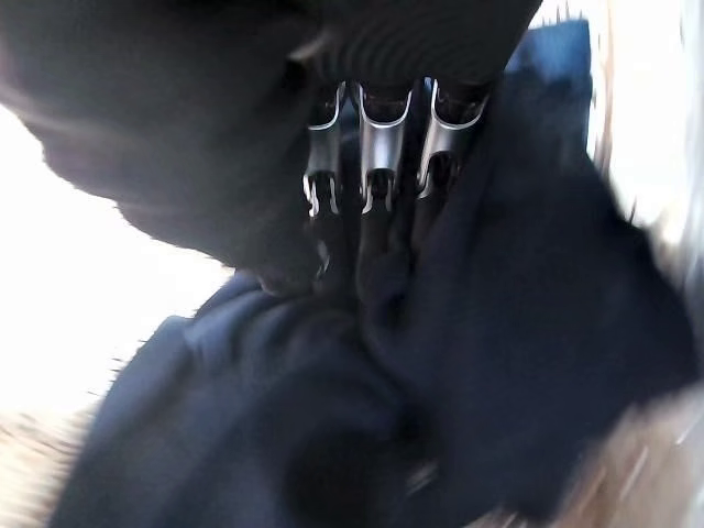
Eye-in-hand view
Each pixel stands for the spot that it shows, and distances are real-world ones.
Point <68, 502> and point <268, 162> sit about 120 millimeters from each other.
Point <622, 109> and point <620, 235> sit about 63 millimeters from each other.
Point <640, 480> and point <662, 463> sit about 9 millimeters from each other.
The distance between the lens and point <622, 109> is 137 millimeters.
In this image, the depth of point <640, 480> is roughly 118 millimeters.
In the comparison between point <618, 109> and point <620, 235>, the closer to the camera is point <620, 235>.
Comparing point <68, 502> and point <268, 162>, the more distant object is point <68, 502>.
From the lens, point <662, 463> is about 114 millimeters away.
